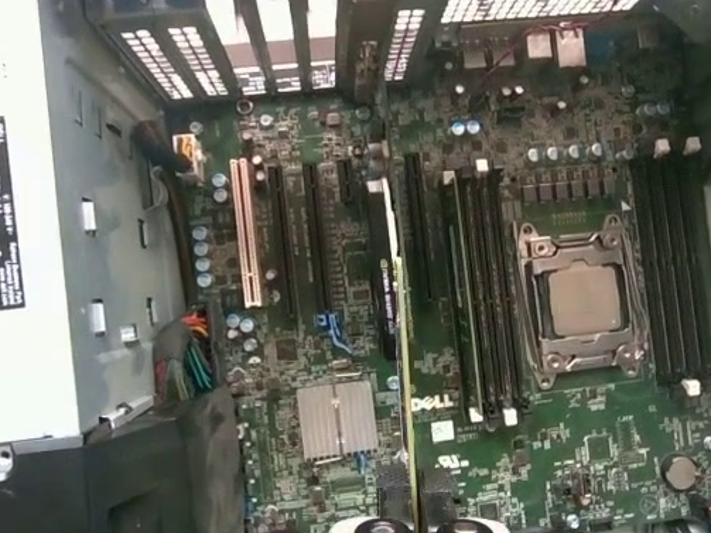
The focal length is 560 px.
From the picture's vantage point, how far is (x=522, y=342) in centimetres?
34.1

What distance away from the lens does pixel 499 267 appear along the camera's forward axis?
0.34 m

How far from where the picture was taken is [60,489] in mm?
183

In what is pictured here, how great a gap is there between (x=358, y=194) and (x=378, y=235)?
0.241 ft

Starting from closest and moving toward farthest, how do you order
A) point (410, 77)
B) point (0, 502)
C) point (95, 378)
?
point (0, 502), point (95, 378), point (410, 77)

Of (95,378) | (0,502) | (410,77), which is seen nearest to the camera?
(0,502)

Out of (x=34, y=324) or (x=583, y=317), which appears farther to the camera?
(x=583, y=317)

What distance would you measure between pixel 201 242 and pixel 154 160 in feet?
0.19

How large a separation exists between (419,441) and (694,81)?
0.28m

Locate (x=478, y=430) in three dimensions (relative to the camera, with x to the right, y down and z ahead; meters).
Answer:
(0.075, 0.100, 0.337)

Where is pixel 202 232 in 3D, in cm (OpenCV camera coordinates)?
(-8.8, -1.9, 32.8)

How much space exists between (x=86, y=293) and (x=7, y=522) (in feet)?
0.26

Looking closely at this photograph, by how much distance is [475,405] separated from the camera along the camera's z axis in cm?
32.1

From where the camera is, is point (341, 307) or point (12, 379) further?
point (341, 307)

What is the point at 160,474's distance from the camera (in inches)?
8.11

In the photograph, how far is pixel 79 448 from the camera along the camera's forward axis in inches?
7.23

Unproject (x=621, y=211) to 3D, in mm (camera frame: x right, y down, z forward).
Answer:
(168, -35, 347)

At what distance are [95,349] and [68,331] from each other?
0.02 metres

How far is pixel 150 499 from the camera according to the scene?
7.97 inches

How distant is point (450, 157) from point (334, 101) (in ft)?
0.26

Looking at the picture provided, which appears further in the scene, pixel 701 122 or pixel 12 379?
pixel 701 122

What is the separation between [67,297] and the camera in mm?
191

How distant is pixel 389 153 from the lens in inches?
10.83
